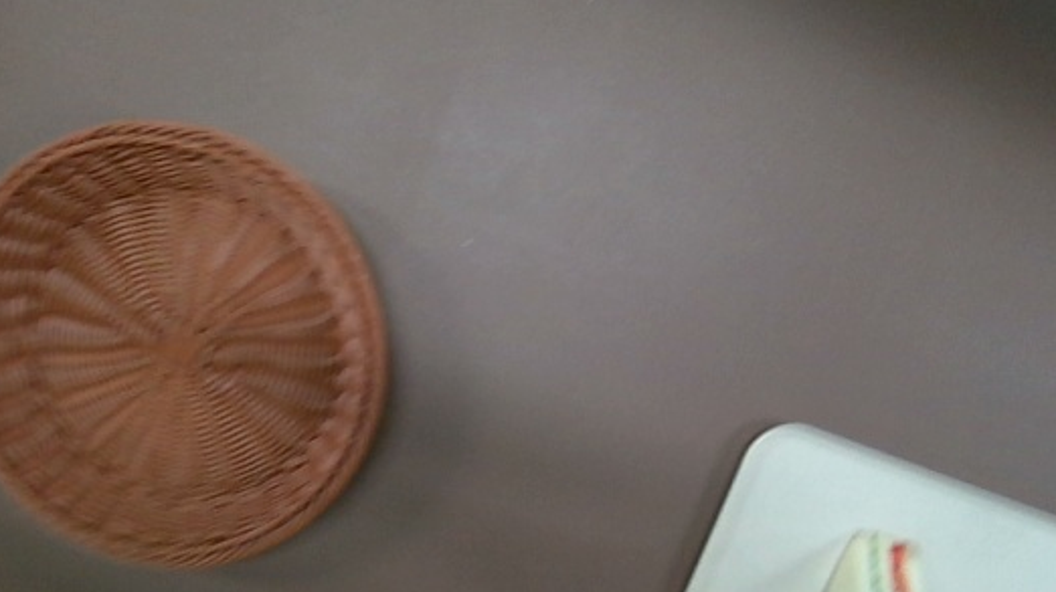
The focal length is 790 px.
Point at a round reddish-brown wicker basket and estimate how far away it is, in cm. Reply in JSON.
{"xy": [166, 358], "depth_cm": 55.1}
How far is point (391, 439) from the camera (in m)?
0.575
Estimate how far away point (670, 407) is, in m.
0.575
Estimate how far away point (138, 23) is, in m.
0.526
